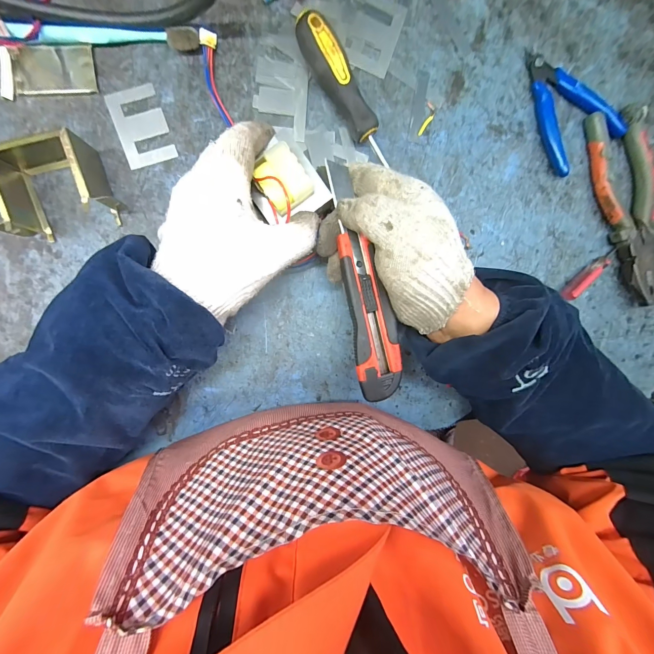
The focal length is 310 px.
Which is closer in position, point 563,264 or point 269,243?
point 269,243

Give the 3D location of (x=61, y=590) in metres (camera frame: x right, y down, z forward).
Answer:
(-0.125, 0.124, 0.147)

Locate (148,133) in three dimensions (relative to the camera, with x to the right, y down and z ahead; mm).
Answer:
(-162, -176, 284)

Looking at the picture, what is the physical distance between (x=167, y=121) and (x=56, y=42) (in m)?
0.103

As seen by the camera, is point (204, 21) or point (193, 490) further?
point (204, 21)

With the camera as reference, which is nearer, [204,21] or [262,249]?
[262,249]

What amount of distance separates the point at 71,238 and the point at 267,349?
204mm

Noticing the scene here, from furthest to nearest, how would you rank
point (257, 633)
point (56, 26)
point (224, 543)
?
point (56, 26) → point (224, 543) → point (257, 633)

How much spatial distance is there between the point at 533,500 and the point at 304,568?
0.534 feet

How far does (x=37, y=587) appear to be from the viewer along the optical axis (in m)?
0.146

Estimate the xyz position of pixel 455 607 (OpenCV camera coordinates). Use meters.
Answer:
(0.060, 0.131, 0.146)

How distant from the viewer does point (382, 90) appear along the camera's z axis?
0.980ft

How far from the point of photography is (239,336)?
0.998 feet

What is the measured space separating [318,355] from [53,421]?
20.4cm

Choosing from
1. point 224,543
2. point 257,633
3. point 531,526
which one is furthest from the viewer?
point 531,526

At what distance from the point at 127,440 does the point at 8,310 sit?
0.574ft

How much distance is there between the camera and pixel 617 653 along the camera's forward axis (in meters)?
0.135

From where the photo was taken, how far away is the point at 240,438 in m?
0.229

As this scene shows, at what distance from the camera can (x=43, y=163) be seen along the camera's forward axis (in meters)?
0.284

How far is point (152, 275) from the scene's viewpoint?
0.657ft

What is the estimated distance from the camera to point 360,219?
0.230 meters

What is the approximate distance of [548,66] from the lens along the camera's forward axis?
30.4 centimetres

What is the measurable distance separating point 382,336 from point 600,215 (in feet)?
0.888
